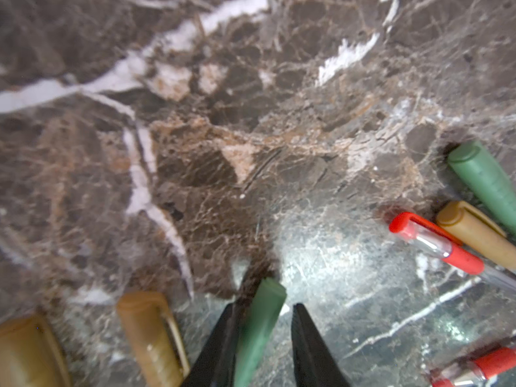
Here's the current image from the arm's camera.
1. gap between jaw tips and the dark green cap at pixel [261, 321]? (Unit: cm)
0.3 cm
